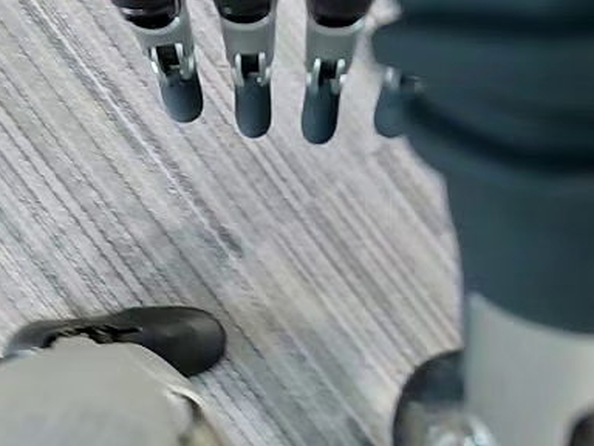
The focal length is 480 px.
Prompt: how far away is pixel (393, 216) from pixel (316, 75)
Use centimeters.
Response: 34.0 cm.

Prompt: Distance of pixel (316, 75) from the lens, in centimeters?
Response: 15.3 cm.

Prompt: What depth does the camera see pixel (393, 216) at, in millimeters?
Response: 479 mm.

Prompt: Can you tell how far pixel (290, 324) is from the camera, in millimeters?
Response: 457 mm.

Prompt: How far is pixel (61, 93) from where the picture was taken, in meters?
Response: 0.437 m.

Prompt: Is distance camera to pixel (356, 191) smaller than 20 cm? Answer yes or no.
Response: No.

